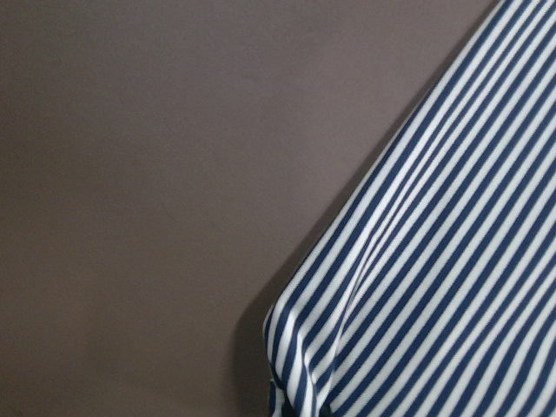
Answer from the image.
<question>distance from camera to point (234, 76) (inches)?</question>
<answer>7.0</answer>
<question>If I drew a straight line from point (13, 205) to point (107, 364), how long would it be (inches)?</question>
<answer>3.1</answer>
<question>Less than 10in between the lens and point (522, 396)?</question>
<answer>Yes.</answer>
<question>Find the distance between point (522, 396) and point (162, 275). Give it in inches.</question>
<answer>5.9</answer>
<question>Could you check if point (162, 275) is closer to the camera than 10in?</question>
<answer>Yes.</answer>
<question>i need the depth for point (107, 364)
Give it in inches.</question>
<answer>6.4</answer>
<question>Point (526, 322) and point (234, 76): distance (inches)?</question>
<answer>6.2</answer>
